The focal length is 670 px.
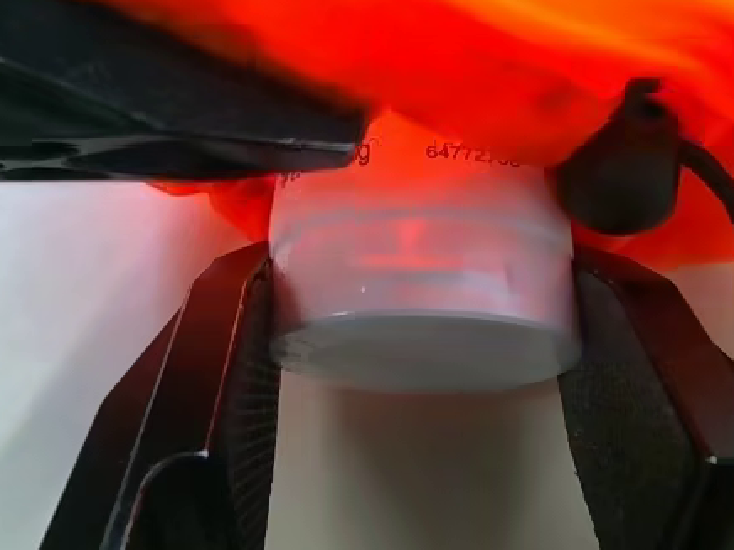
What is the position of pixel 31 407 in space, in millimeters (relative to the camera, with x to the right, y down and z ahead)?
(-55, 22, 109)

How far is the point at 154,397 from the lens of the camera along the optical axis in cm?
6.4

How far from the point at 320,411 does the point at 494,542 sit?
2.9 cm

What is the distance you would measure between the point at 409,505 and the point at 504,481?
0.01m

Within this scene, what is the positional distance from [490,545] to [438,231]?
0.138 feet

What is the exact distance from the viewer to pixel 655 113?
0.212 feet

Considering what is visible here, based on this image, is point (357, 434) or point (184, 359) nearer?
point (184, 359)

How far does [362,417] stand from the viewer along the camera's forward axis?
0.317ft

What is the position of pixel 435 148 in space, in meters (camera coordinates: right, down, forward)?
(0.008, -0.015, 0.077)

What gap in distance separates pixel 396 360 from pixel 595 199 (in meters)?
0.03

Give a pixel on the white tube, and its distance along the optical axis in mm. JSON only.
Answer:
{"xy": [413, 286], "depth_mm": 72}

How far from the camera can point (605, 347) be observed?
0.08 metres

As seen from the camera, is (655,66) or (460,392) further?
(460,392)

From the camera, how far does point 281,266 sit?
0.08 metres

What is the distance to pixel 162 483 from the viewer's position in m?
0.06

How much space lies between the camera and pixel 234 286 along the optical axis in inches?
3.08

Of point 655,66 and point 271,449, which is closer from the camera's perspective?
point 655,66

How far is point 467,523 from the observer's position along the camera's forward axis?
0.291ft
